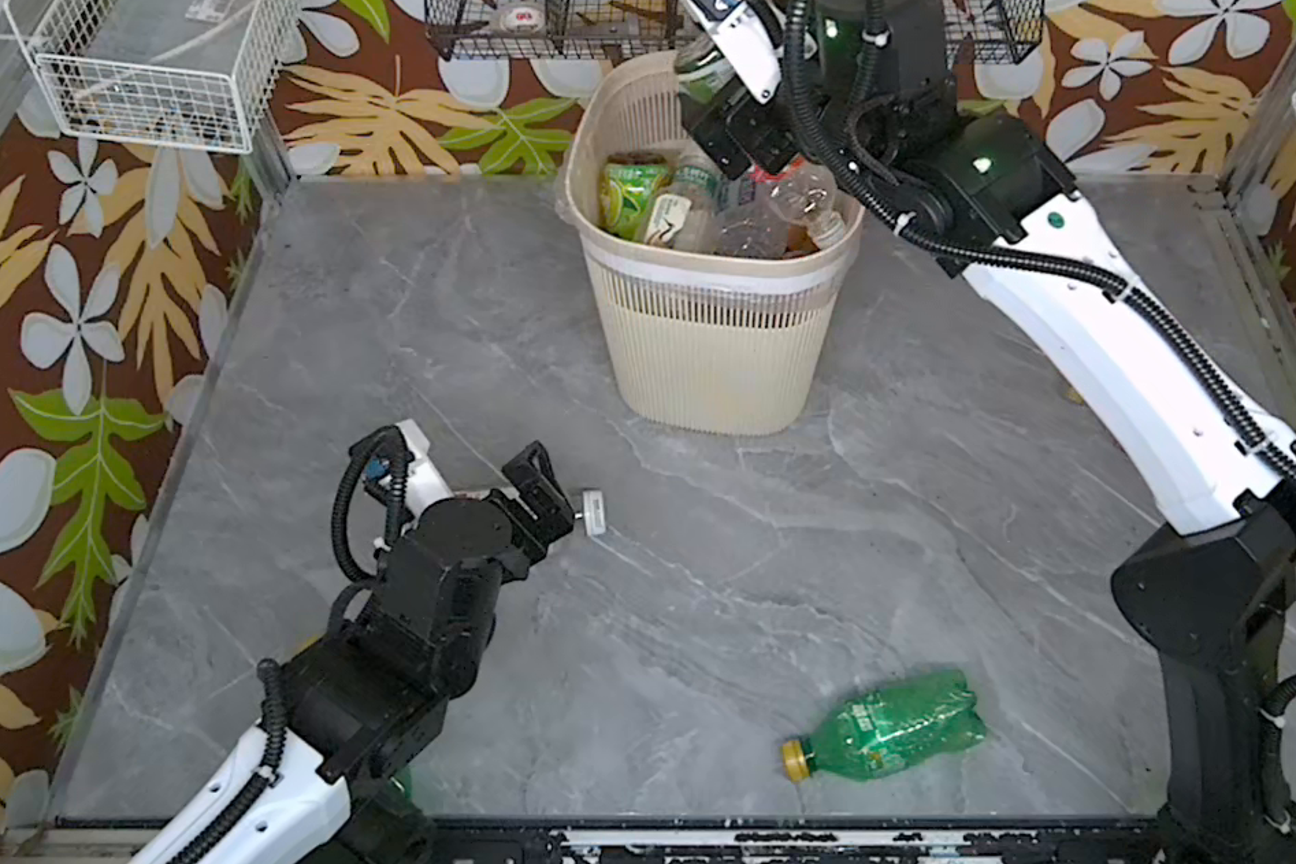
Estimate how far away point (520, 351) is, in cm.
107.6
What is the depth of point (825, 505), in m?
0.96
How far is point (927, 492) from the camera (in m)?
0.97
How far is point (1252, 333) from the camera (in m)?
1.11
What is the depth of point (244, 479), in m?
0.98
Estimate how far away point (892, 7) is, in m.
0.52
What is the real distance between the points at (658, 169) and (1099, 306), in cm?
46.7
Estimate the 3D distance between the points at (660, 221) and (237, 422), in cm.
51.0
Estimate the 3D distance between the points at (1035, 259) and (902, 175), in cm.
8.2
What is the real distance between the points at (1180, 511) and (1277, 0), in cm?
78.4
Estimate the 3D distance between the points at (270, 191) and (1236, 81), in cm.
115.6
